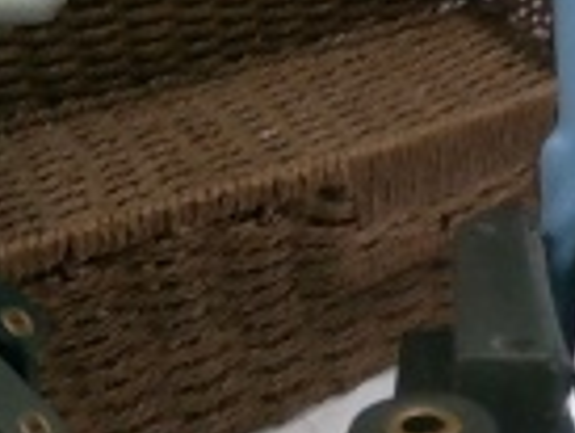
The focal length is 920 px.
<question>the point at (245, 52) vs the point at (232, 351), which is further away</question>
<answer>The point at (245, 52)</answer>
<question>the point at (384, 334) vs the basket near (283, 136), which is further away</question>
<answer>The basket near (283, 136)</answer>
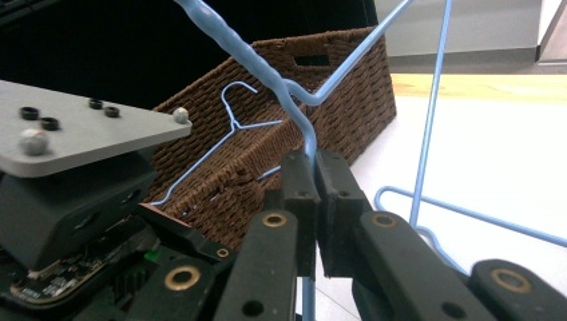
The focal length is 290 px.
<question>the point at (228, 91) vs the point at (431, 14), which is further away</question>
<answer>The point at (431, 14)</answer>
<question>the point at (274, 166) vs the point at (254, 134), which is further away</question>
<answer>The point at (254, 134)</answer>
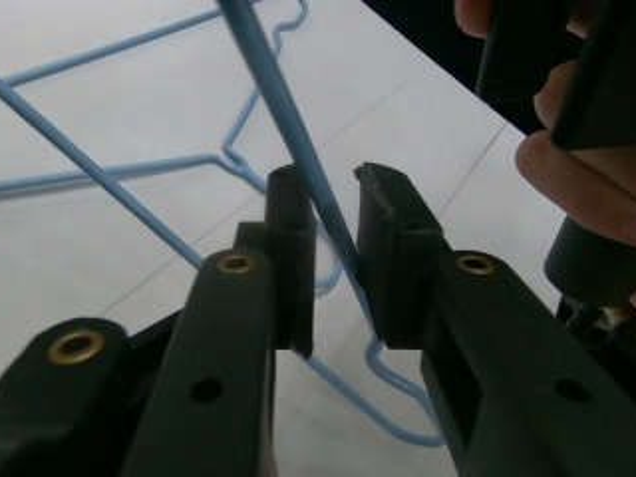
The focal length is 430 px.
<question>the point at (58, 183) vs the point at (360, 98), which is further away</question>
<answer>The point at (360, 98)</answer>
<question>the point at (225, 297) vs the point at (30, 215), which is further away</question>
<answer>The point at (30, 215)</answer>
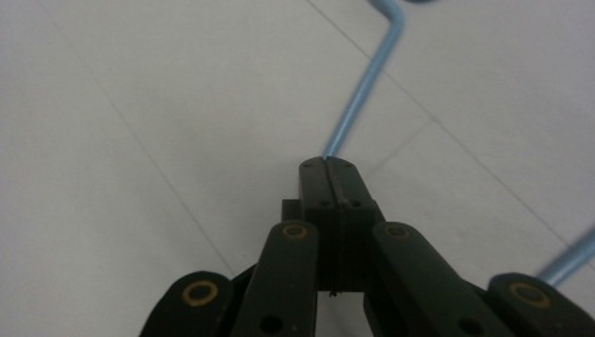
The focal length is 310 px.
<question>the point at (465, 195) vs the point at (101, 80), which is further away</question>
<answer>The point at (101, 80)</answer>
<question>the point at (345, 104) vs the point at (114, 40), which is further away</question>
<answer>The point at (114, 40)</answer>
